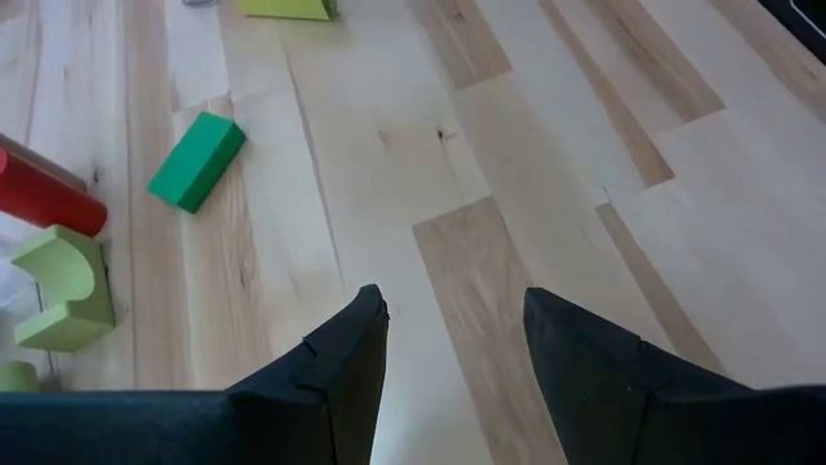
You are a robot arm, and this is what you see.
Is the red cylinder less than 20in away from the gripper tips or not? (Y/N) Y
